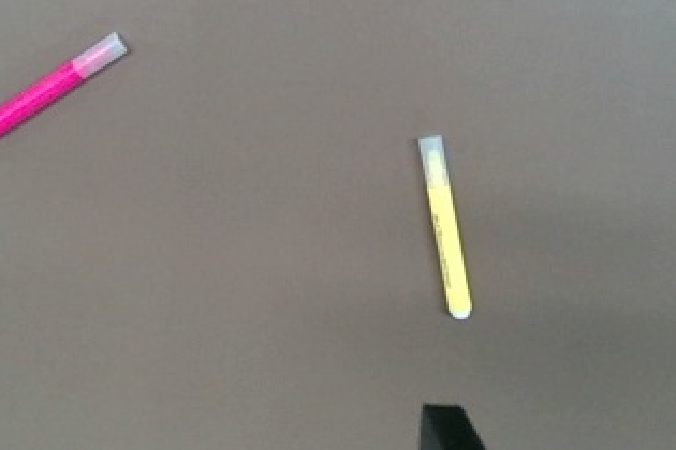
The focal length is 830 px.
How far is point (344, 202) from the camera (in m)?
0.58
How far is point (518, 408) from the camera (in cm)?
60.8
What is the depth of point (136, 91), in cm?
57.4
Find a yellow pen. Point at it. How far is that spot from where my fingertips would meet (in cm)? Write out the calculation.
Where the fingertips would meet: at (184, 423), depth ≈ 16.4 cm
Yellow pen: at (432, 148), depth ≈ 57.5 cm
Forward = object depth - fingertip depth = 57.5 - 16.4 = 41.1 cm
Right of the fingertips ≈ 14.4 cm
Down from the fingertips ≈ -4.1 cm
Total distance = sqrt(forward^2 + right^2 + down^2) = sqrt(41.1^2 + 14.4^2 + (-4.1)^2) = 43.7 cm
